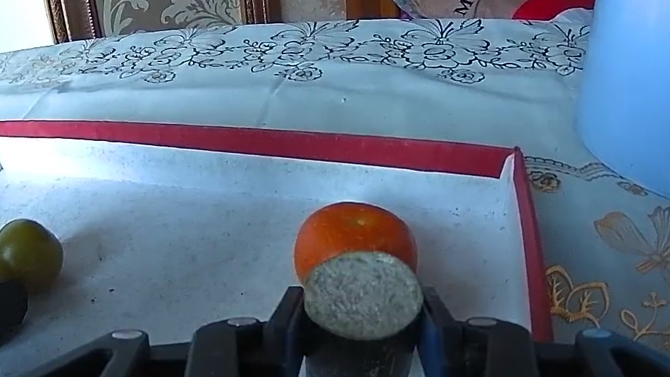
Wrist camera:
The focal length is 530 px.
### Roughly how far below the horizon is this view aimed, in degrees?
34

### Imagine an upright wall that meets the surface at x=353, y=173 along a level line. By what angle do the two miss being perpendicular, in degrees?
73

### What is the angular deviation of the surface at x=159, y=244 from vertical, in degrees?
89

